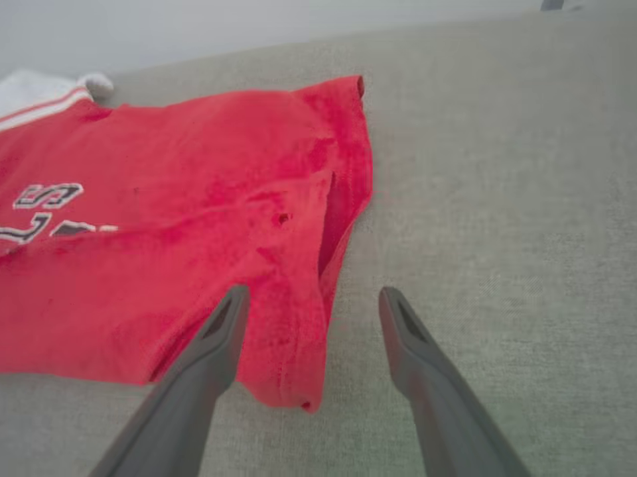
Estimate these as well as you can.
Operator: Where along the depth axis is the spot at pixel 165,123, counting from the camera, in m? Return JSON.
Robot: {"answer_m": 0.25}
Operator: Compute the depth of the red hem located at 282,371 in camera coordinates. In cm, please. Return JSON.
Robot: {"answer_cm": 14}
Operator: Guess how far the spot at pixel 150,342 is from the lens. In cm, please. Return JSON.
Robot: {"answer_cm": 16}
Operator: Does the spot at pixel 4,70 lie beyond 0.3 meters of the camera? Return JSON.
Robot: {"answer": true}
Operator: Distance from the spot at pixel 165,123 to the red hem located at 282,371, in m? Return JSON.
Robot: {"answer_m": 0.21}
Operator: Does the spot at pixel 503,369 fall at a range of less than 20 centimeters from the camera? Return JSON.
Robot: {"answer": true}
